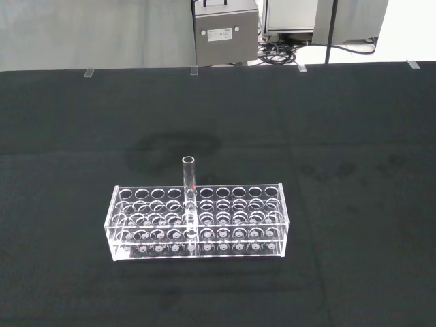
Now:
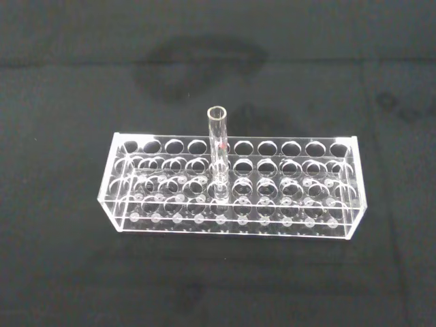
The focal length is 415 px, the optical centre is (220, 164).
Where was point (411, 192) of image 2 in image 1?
[325, 225]
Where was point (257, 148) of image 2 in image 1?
[216, 192]
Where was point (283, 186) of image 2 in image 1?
[235, 216]
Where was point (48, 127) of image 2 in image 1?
[58, 193]
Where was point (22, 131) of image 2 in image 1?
[37, 197]
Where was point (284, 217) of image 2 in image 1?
[236, 238]
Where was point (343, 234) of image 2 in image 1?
[279, 252]
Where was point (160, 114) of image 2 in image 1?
[144, 181]
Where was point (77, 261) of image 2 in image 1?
[82, 281]
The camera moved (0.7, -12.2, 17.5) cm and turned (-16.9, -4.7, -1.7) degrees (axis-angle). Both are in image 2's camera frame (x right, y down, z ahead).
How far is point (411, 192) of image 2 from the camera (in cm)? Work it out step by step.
Match in image 1: (325, 225)
Lens distortion: small
Corrected for the turn = (325, 225) rotated by (16.9, 4.7, 1.7) degrees = (362, 105)
Shift in y = 105 - 192 = -87 px
Pixels from centre = 105 - 164 = -59 px
Depth = (focal length × move down - pixels from centre × move ahead) / shift = (415 × (-12.2) - (-59) × 17.5) / (-87) = (-5063 - (-1032.5)) / (-87) = -4030.5 / (-87) = 46.3 cm
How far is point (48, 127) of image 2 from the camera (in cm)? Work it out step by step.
Match in image 1: (58, 193)
Lens distortion: small
Corrected for the turn = (58, 193) rotated by (16.9, 4.7, 1.7) degrees = (94, 65)
Shift in y = 65 - 127 = -62 px
Pixels from centre = 65 - 164 = -99 px
Depth = (focal length × move down - pixels from centre × move ahead) / shift = (415 × (-12.2) - (-99) × 17.5) / (-62) = (-5063 - (-1732.5)) / (-62) = -3330.5 / (-62) = 53.7 cm
